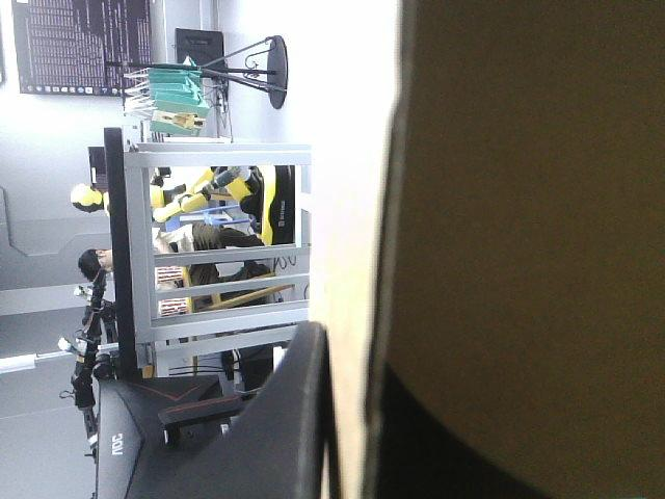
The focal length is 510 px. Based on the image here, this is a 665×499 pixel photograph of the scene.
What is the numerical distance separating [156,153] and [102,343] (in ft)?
3.07

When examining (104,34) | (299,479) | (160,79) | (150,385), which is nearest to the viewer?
(299,479)

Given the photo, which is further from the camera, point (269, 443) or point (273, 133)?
point (273, 133)

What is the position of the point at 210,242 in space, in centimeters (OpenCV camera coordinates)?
(-85.2, 13.6, 370.5)

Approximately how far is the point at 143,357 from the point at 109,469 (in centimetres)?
42.0

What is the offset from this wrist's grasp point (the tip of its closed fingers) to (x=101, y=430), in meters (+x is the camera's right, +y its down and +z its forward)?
(-0.672, 0.579, 1.411)

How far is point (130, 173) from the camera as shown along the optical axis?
1.53 m

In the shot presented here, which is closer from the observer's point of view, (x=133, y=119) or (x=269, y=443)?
(x=269, y=443)

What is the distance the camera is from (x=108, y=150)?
147.1cm

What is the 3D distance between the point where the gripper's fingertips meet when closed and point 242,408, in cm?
151.6

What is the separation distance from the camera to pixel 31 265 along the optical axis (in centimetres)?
516.0

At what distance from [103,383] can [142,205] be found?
61.8 centimetres

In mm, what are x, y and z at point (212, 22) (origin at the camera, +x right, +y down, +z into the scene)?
(-1123, -1953, 5005)

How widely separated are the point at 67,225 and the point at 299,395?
5.75 m

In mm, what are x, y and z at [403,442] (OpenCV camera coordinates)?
(10, 30, 70)

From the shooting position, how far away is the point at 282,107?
3643 mm

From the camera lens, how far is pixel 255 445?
70mm

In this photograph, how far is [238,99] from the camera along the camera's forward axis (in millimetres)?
4646

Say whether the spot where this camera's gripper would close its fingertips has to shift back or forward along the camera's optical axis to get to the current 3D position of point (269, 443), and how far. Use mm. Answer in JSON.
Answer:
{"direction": "back", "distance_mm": 50}

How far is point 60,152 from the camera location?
5.04 meters

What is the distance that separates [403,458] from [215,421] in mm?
1595

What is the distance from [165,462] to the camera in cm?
145.7

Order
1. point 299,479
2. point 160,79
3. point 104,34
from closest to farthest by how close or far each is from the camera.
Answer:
1. point 299,479
2. point 160,79
3. point 104,34

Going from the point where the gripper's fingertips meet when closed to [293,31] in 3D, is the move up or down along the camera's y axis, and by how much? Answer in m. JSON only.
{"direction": "up", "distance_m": 1.286}

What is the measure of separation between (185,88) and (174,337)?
202.5 cm

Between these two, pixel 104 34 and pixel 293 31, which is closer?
pixel 293 31

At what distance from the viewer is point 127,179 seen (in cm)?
153.3
